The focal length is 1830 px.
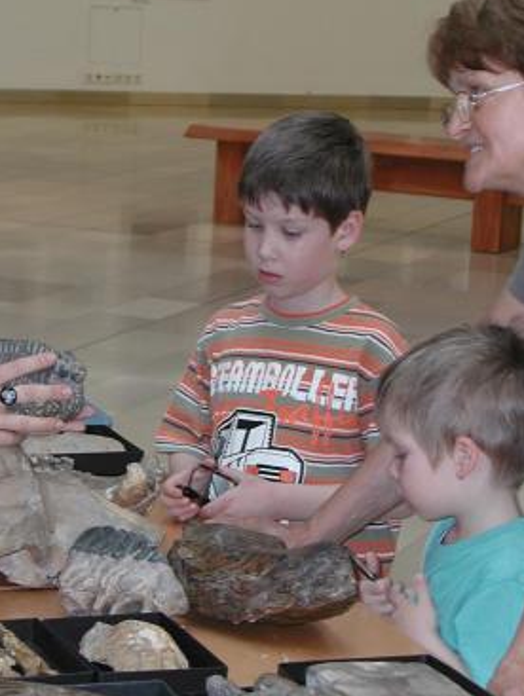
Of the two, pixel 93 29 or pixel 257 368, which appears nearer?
pixel 257 368

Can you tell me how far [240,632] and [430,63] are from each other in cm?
115

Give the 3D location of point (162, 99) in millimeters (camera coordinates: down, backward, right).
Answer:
(-2536, -18648, -1016)

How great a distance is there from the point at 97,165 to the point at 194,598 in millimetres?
12167

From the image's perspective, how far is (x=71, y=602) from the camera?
2.67 m

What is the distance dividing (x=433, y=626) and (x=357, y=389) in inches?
37.2

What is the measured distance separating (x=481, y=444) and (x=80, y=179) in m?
11.3

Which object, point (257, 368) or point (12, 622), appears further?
point (257, 368)

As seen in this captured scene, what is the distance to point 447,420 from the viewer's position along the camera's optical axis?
2889 mm

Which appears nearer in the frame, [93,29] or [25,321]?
[25,321]

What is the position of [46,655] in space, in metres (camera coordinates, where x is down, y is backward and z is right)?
(0.41, -2.46, -0.29)

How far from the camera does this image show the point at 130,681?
89.9 inches

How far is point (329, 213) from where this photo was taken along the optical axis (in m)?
3.77

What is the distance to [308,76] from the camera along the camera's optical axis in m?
18.9

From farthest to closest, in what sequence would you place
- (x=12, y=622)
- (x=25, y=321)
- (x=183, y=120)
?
(x=183, y=120) > (x=25, y=321) > (x=12, y=622)

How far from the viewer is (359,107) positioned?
19128 mm

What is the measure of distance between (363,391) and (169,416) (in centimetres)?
43

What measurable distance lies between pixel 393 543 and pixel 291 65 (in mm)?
15459

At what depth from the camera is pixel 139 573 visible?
269cm

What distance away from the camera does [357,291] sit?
10.3 m

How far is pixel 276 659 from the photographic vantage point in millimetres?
2582

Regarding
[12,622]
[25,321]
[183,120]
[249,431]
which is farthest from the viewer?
[183,120]

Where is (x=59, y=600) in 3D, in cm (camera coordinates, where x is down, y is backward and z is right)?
(38, -274, -30)
